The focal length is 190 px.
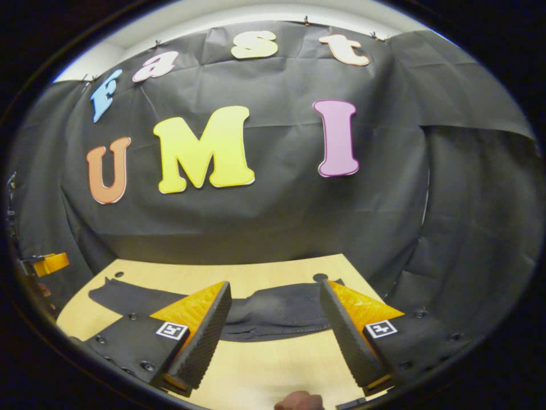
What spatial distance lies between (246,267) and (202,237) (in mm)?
206

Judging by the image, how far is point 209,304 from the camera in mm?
97

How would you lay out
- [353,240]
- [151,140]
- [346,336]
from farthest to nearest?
[353,240] → [151,140] → [346,336]

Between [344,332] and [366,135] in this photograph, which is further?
[366,135]

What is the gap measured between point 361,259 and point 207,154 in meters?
0.77

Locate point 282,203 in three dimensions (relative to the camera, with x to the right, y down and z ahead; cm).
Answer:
(3.2, -0.5, 61.7)

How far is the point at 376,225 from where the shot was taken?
0.67 m

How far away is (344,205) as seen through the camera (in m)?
0.65

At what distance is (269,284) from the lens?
1.744 ft

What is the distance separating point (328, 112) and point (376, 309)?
69.2 cm

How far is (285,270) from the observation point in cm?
61.1

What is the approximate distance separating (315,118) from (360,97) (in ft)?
0.86

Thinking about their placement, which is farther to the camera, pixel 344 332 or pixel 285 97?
pixel 285 97

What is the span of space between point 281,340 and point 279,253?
408mm

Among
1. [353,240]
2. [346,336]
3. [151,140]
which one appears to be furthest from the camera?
[353,240]

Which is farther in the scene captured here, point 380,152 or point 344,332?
point 380,152

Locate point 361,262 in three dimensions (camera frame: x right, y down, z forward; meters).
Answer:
(0.384, 0.279, 0.694)

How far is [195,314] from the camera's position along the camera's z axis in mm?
82

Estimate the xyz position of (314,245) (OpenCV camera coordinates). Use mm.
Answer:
(162, 176, 681)

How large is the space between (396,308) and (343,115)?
1158mm

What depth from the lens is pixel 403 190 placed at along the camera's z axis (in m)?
0.65

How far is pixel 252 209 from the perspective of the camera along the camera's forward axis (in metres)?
0.61

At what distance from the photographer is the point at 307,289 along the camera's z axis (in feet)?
1.55
